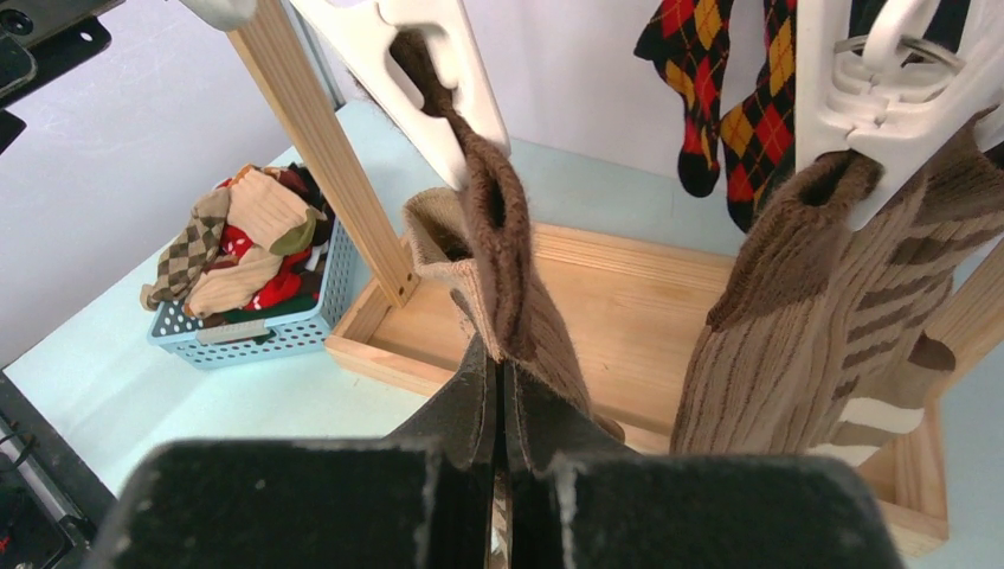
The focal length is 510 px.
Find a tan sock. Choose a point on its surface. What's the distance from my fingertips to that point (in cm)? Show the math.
Where the fingertips would meet: at (500, 342), depth ≈ 14.9 cm
Tan sock: at (274, 216), depth ≈ 59.6 cm
Ahead = object depth - fingertip depth = 59.6 - 14.9 = 44.7 cm
Right of the fingertips ≈ -27.0 cm
Down from the fingertips ≈ -9.7 cm
Straight-line distance = √(ahead² + right² + down²) = √(44.7² + (-27.0)² + (-9.7)²) = 53.1 cm
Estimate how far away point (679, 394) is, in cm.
51.1
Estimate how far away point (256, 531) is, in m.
0.030
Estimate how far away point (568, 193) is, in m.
0.736
